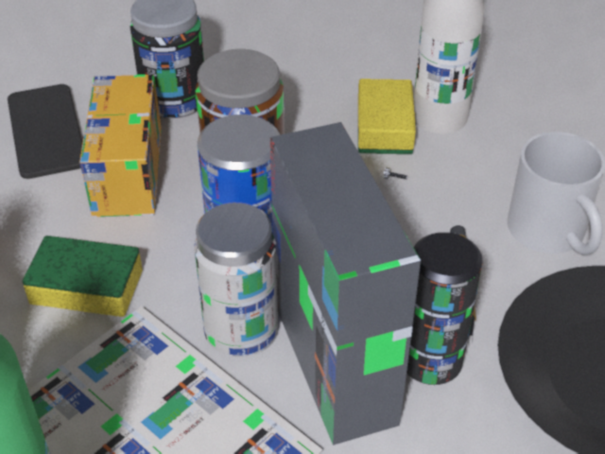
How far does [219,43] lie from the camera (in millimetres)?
1151

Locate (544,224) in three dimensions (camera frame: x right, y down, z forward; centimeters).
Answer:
(22.1, -0.2, 89.0)

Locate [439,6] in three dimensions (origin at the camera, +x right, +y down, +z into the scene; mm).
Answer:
(131, -211, 937)

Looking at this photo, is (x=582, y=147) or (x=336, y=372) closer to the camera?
(x=336, y=372)

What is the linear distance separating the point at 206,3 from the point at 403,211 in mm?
427

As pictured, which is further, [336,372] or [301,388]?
[301,388]

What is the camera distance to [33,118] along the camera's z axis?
3.415ft

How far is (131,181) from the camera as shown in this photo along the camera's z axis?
91.6 centimetres

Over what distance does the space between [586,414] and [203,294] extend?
12.67 inches

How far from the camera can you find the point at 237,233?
754mm

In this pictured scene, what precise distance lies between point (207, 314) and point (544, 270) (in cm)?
31.8

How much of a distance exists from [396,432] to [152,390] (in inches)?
7.86

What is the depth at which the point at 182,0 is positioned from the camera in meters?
1.00

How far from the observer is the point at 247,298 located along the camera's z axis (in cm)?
77.1

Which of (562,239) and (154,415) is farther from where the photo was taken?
(562,239)

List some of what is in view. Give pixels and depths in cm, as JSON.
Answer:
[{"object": "box", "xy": [342, 280], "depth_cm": 63.0}]

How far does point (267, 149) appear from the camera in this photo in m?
0.85

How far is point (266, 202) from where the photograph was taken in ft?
2.88
